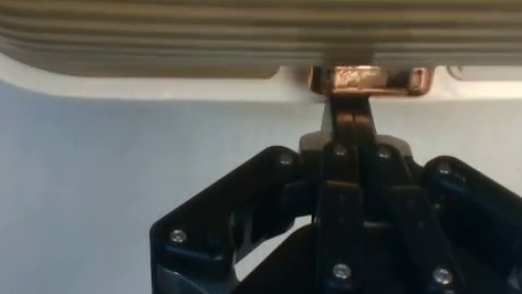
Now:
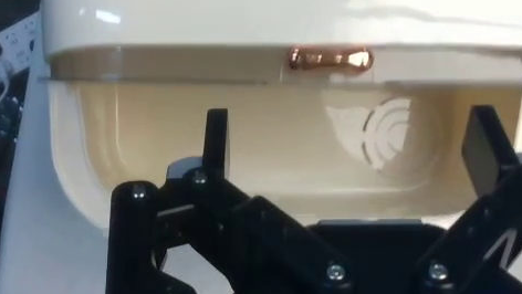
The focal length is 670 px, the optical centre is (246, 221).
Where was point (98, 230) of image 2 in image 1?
[23, 69]
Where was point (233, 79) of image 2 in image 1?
out of view
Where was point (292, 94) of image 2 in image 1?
out of view
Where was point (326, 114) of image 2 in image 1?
out of view
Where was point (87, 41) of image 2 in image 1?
out of view
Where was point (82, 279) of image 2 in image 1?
[6, 145]
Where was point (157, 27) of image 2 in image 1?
out of view
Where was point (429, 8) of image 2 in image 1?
out of view
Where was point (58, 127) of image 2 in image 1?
out of view
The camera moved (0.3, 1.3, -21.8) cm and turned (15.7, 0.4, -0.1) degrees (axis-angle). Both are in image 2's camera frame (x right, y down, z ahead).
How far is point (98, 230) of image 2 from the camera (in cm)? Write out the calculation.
Same point in image 1: (23, 69)
Lens distortion: small
With the camera's turn undone = (23, 69) rotated by (-15.7, -0.4, 0.1) degrees = (23, 255)
Disparity in x = 23 - 98 = -75 px
Pixels from centre = 23 - 246 = -223 px
Depth = (focal length * move right - pixels from centre * move ahead) / disparity = (670 * 0.3 - (-223) * (-21.8)) / (-75) = (201 - 4861.4) / (-75) = -4660.4 / (-75) = 62.1 cm
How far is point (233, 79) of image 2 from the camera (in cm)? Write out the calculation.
Same point in image 1: out of view, so can't triangulate
Depth by eye: about 34.9 cm
